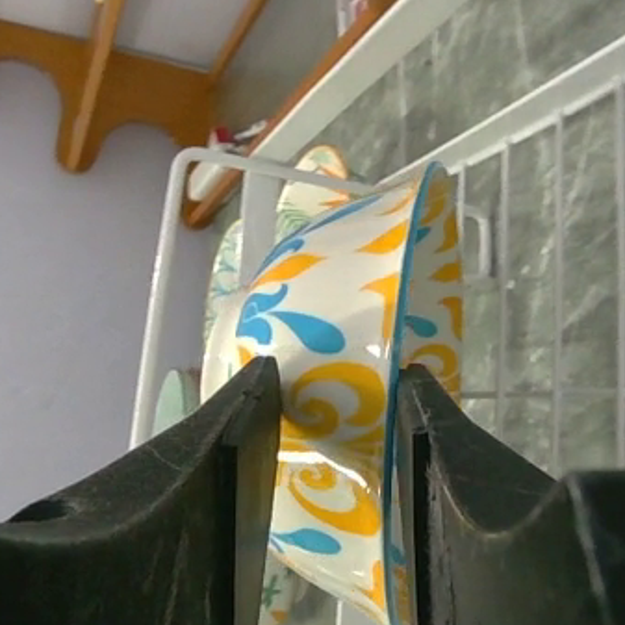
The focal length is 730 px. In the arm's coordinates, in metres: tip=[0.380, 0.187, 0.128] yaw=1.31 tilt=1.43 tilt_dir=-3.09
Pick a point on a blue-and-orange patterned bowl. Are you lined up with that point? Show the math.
Blue-and-orange patterned bowl: pixel (351, 301)
Going straight down, the gripper lands at: (353, 370)
Offset right in the image ~ 0.008 m
Offset up in the image ~ 0.012 m
Image right, in the arm's axes = (cos(yaw), sin(yaw)) = (cos(1.31), sin(1.31)) = (0.258, 0.966)
Image up, in the arm's axes = (-sin(yaw), cos(yaw)) = (-0.966, 0.258)
Move = offset right * image right + offset up * image up = 0.008 * (0.258, 0.966) + 0.012 * (-0.966, 0.258) = (-0.010, 0.011) m
New position = tip + move = (0.380, 0.187) + (-0.010, 0.011) = (0.370, 0.198) m
Length of the move = sqrt((-0.010)**2 + 0.011**2) = 0.015 m
Lined up (within 0.02 m)? 0.015 < 0.02, so yes
